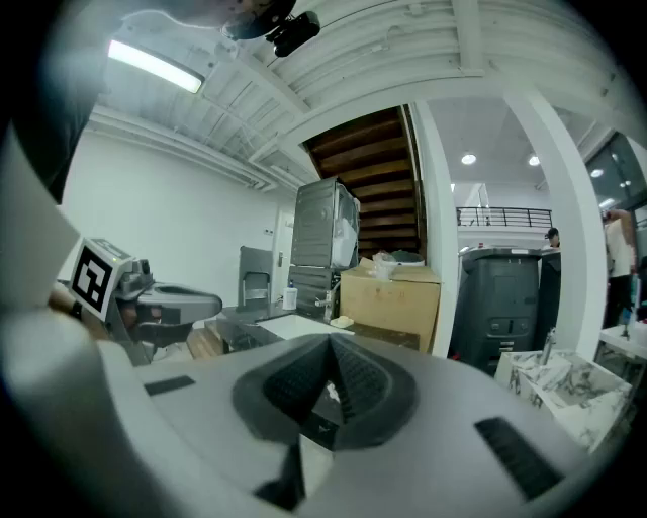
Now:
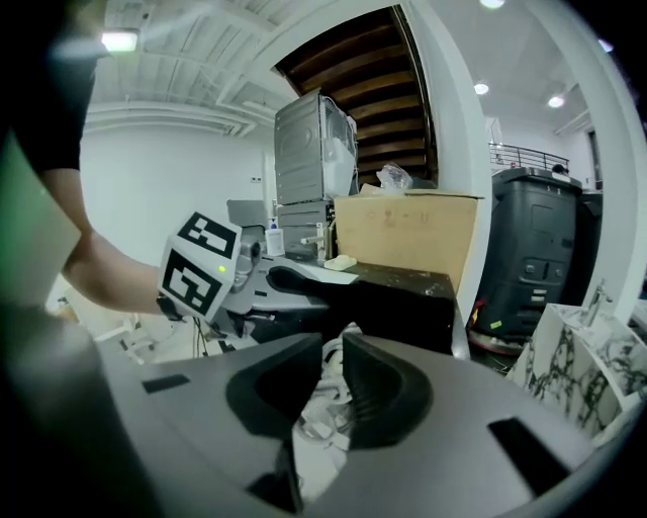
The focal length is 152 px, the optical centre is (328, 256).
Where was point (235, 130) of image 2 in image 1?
[258, 185]
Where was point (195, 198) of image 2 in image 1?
[213, 238]
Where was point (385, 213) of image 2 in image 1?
[376, 290]
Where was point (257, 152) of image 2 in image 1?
[273, 207]
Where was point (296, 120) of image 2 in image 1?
[315, 199]
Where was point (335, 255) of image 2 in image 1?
[337, 315]
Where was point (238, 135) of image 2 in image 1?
[260, 190]
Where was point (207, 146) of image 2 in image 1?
[233, 194]
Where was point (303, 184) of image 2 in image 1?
[315, 253]
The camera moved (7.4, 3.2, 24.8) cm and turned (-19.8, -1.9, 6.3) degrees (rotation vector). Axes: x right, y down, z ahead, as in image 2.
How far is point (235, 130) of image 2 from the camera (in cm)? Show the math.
Same point in image 1: (258, 185)
Lens distortion: too large to triangulate
Depth by eye ~ 178.5 cm
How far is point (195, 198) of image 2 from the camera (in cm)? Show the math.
Same point in image 1: (213, 238)
Lens distortion: too large to triangulate
Depth by eye ~ 165.7 cm
